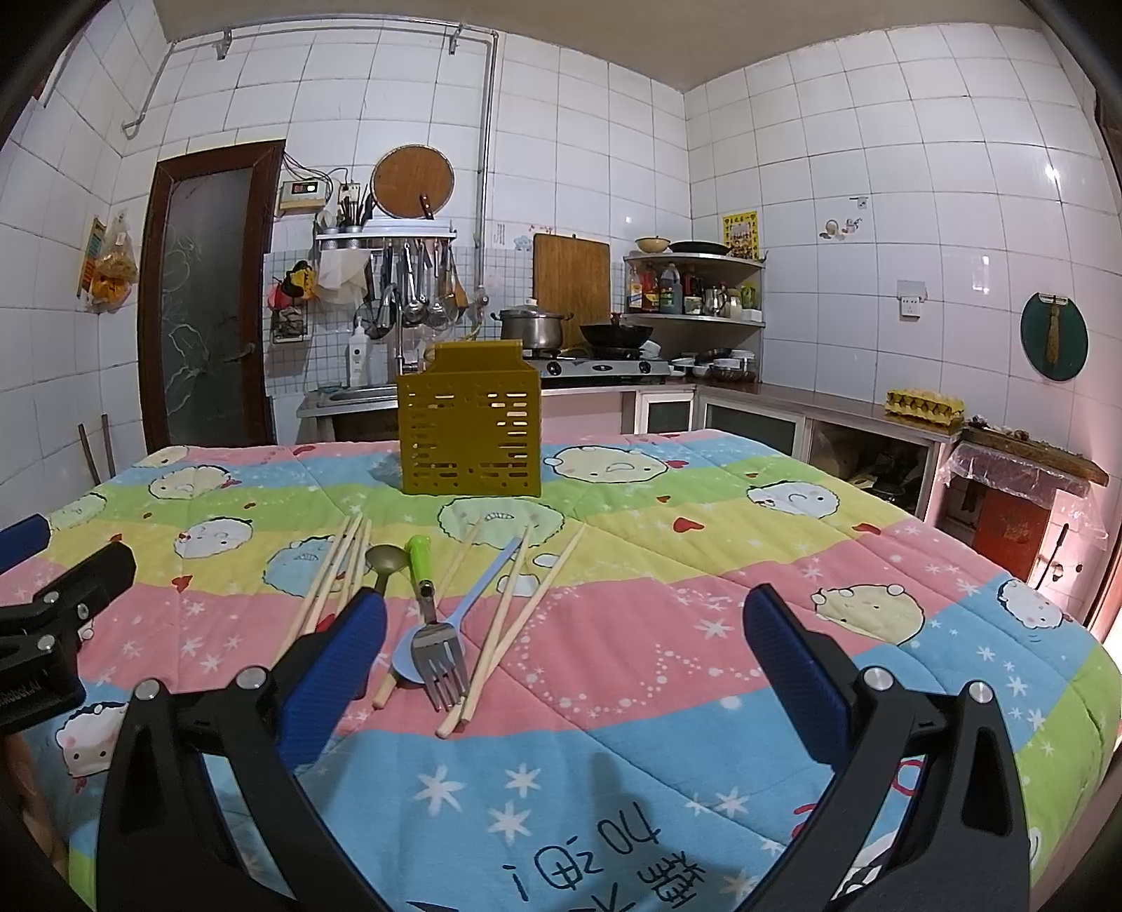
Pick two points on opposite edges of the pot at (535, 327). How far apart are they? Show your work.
Actual size ≈ 24.0 cm
Opposite edges: (501, 322), (562, 334)
Size in the image = √((562 − 501)² + (334 − 322)²) = 62 px
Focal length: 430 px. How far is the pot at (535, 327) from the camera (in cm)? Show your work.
Distance from the camera = focal length × actual size ÷ size in the image = 430 × 24.0 ÷ 62 = 166.5 cm
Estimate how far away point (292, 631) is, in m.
0.207
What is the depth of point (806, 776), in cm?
12.1
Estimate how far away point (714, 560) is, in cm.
30.6
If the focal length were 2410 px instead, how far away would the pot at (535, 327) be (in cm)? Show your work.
Distance from the camera = focal length × actual size ÷ size in the image = 2410 × 24.0 ÷ 62 = 932.9 cm
